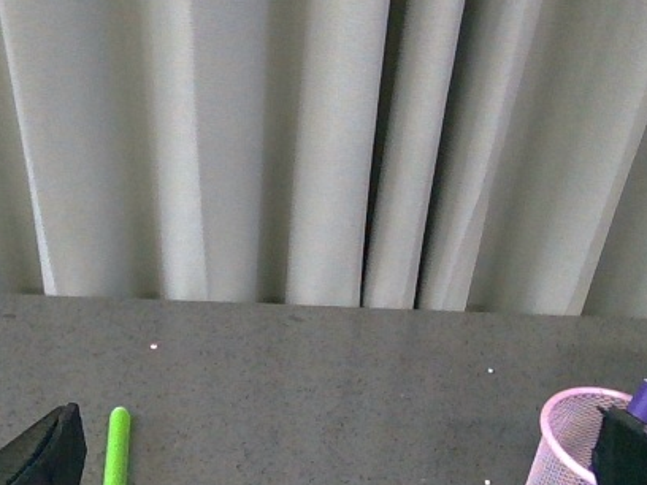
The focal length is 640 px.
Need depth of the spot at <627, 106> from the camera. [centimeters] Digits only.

58.3

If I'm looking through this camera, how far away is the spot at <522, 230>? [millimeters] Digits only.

686

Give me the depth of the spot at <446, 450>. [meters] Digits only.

0.488

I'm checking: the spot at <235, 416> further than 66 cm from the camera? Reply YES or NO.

NO

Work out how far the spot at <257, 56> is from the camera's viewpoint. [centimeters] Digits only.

55.8

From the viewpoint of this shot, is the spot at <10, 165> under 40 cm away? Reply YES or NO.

NO

